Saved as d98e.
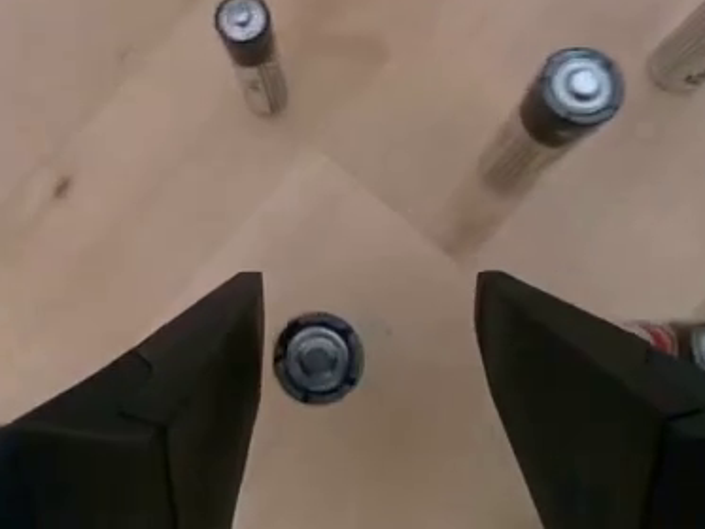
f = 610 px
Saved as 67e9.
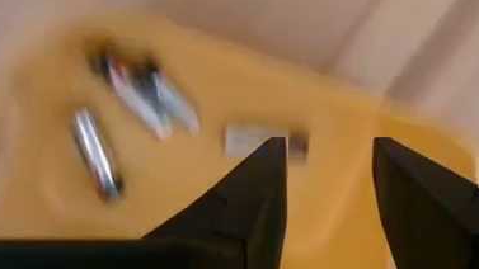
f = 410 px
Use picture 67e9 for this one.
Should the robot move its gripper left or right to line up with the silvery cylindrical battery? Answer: left
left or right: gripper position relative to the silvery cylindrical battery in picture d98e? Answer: left
